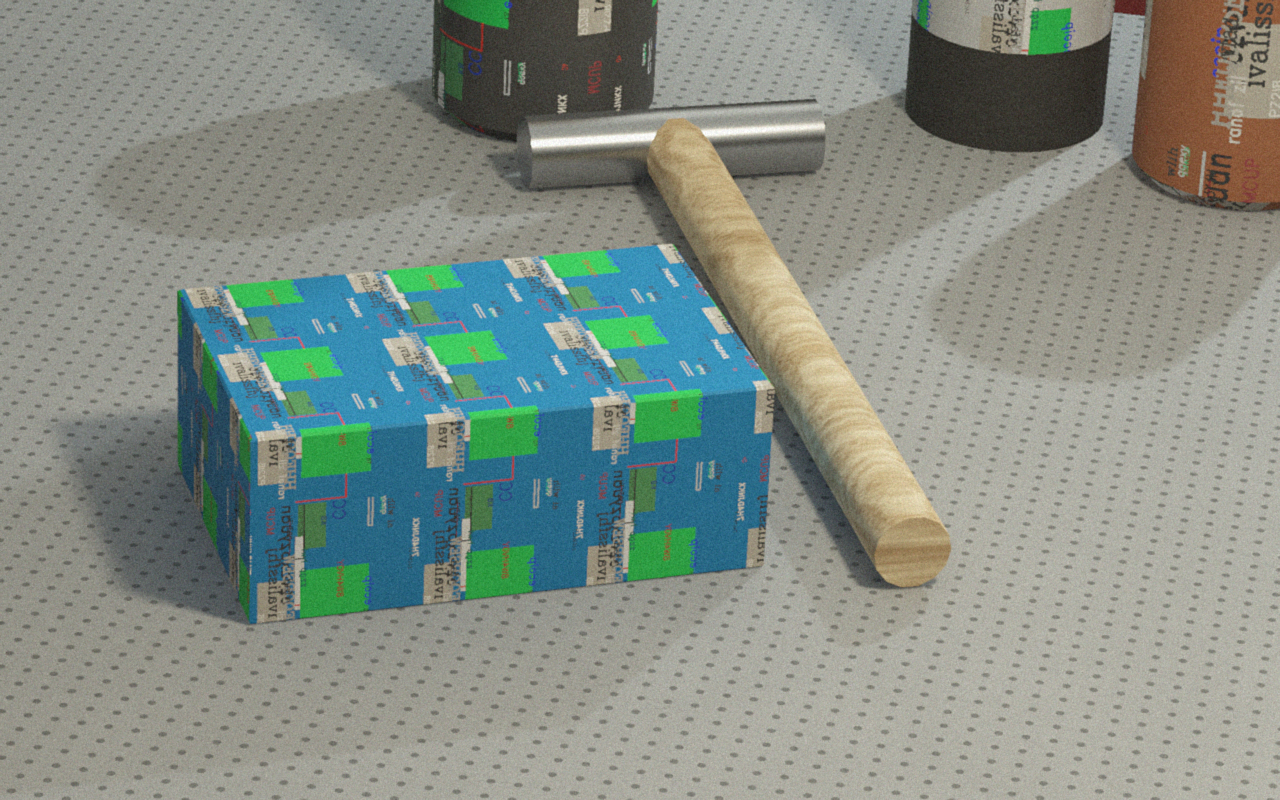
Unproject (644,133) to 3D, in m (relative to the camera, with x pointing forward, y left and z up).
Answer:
(1.718, -0.002, 0.097)

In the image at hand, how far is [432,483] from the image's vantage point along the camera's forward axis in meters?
1.430

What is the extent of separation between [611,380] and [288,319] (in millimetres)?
107

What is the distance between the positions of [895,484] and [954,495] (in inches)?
2.12

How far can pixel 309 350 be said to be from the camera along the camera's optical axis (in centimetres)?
145.9

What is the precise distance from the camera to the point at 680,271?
1.520 metres

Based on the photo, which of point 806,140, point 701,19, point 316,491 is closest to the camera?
point 316,491

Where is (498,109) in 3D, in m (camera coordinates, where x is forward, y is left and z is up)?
(1.751, 0.052, 0.108)

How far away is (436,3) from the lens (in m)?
1.762

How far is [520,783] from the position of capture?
4.464 ft

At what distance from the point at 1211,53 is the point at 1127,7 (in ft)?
6.878

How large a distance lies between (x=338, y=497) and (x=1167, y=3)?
1.440 ft

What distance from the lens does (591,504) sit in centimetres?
145.0

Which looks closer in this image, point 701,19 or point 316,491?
point 316,491

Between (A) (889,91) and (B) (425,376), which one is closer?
(B) (425,376)

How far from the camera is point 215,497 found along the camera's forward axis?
4.811ft

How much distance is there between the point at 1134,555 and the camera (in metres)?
1.497
